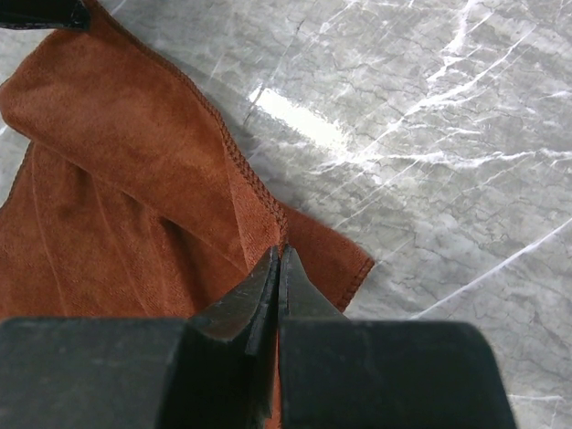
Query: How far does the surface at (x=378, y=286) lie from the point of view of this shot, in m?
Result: 0.226 m
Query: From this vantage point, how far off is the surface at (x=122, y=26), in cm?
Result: 25.3 cm
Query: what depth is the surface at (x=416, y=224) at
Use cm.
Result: 21.9 cm
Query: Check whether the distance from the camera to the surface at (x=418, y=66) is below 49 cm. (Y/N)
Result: Y
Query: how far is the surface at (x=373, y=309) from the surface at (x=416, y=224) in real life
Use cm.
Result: 6.0 cm
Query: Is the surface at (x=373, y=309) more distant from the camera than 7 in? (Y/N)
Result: Y
